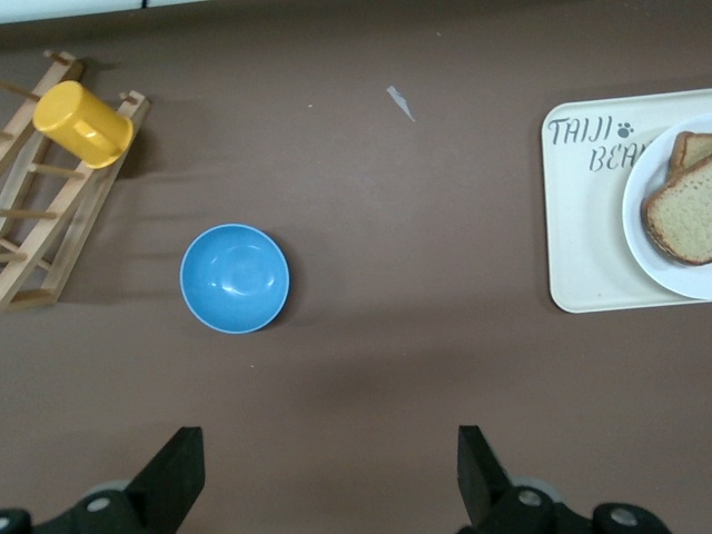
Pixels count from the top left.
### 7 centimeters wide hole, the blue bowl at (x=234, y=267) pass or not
no

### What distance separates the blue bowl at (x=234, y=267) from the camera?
56.2 centimeters

